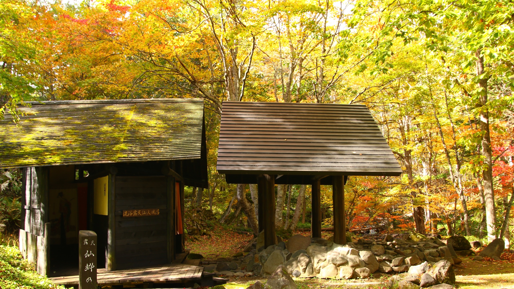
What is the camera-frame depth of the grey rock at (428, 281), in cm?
689.1
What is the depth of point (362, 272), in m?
8.141
